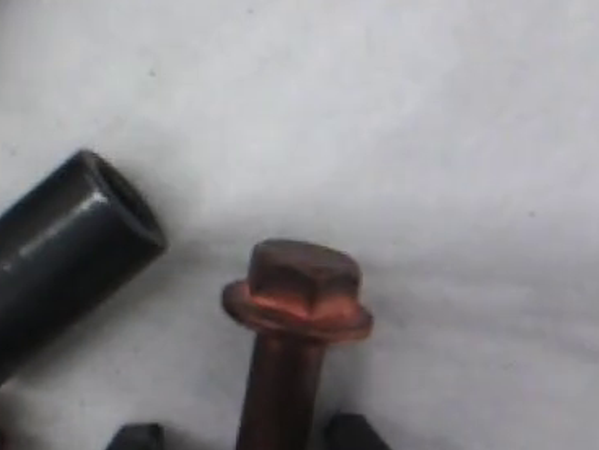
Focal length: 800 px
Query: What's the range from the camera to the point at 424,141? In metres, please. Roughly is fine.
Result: 0.11 metres
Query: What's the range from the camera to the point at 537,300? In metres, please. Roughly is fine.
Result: 0.11 metres
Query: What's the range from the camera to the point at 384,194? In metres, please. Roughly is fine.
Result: 0.11 metres
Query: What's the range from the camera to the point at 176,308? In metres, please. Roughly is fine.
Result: 0.11 metres
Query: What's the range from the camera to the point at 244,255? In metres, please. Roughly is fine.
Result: 0.11 metres
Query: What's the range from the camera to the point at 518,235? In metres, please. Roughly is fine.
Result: 0.11 metres
